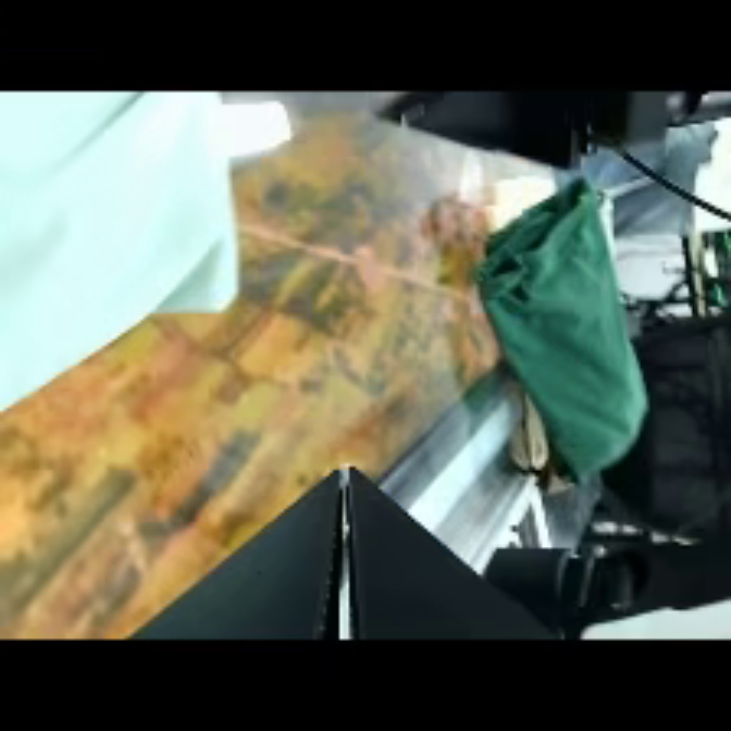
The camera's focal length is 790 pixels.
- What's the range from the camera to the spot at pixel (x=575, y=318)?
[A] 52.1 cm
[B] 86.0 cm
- [B]
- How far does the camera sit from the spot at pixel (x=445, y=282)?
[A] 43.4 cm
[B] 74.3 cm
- [B]
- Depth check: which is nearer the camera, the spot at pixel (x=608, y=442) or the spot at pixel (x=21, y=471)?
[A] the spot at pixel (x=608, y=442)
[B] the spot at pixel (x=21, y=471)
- [B]
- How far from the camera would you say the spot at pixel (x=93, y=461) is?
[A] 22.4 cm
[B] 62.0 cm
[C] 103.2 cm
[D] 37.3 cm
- [D]
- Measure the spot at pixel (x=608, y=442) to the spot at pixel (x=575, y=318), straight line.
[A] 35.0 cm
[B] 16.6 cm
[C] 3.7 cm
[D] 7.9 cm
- [B]
